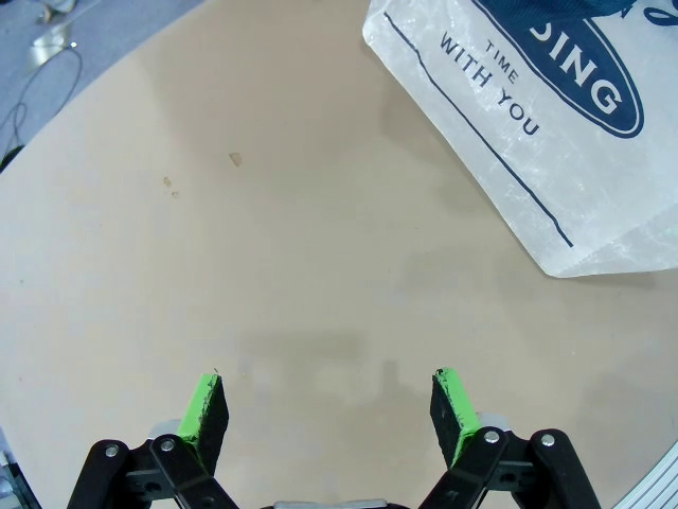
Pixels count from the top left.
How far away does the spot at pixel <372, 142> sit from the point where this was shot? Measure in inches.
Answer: The camera is 10.3 in from the spot at pixel <372, 142>.
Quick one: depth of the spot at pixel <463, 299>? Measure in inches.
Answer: 9.5 in from the camera.
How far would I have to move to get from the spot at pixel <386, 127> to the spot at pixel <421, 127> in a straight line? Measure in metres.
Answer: Around 0.025 m, point to point.
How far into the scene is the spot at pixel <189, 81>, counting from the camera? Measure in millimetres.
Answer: That's 286 mm.
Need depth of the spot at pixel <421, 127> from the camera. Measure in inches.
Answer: Looks like 10.2 in.
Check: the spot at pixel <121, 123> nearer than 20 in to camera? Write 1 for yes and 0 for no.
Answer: 1
